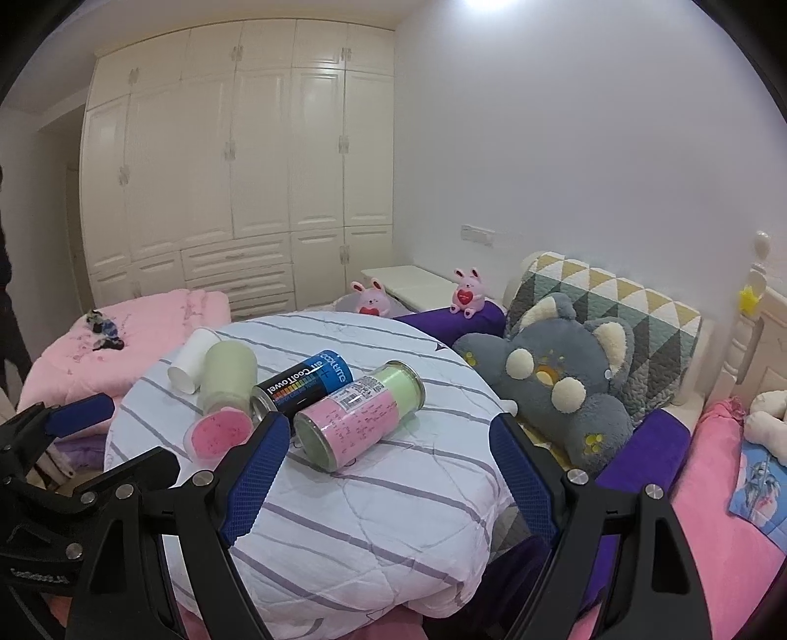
What's nearer the camera in this picture, the cup seen at 187,369 or the can seen at 334,430?
the can

distance from camera to the grey plush toy?
27.6 in

Find the true width of the can seen at 334,430.
2.5 in

